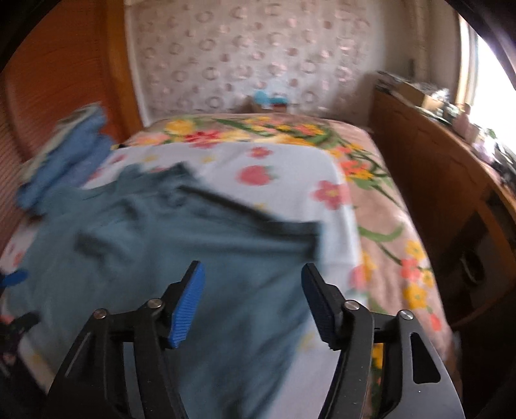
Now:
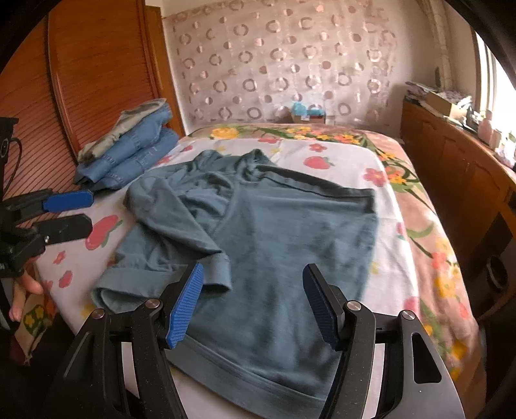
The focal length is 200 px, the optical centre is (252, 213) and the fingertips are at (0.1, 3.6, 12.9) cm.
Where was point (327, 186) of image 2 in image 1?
[260, 217]
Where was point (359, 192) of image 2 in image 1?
[301, 228]
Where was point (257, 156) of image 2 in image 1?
[182, 171]
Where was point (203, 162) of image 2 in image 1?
[123, 182]
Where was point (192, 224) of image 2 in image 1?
[92, 275]
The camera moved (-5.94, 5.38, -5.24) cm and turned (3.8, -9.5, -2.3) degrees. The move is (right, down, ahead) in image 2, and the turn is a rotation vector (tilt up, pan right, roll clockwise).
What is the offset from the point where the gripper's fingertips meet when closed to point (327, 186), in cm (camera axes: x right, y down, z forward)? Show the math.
Match in image 1: (260, 217)
Lens distortion: small
With the camera's turn undone = (260, 217) rotated by (-3.8, 9.5, 2.3) degrees = (293, 232)
Shift in y = 232 - 186 = 46 px
Pixels from centre = 232 - 213 = 19 px
Depth = (focal length · move down - pixels from centre · move ahead) / shift = (200 · 5.38 - 19 · (-5.24)) / 46 = (1076 - (-99.56)) / 46 = 1175.56 / 46 = 25.6 cm
Right of the camera ≈ 10.3 cm
Down from the camera ≈ -3.7 cm
Offset = (right, down, depth) - fingertips = (10.3, -3.7, 25.6) - (0.1, 3.6, 12.9) = (10.2, -7.3, 12.7) cm
Would the fingertips close on that exact spot? no
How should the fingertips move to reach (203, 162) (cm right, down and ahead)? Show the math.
Match in image 1: (123, 182)
Lens distortion: too large to triangulate
Depth by eye ≈ 33.8 cm
Right of the camera ≈ -8.6 cm
Down from the camera ≈ -9.0 cm
Offset = (right, down, depth) - fingertips = (-8.6, -9.0, 33.8) - (0.1, 3.6, 12.9) = (-8.7, -12.6, 20.9) cm
Would the fingertips close on that exact spot? no
